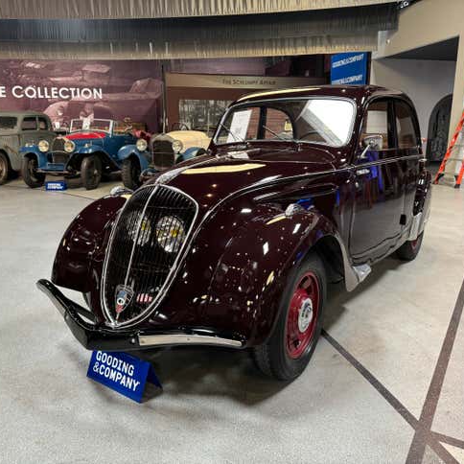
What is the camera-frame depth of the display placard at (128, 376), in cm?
195.3
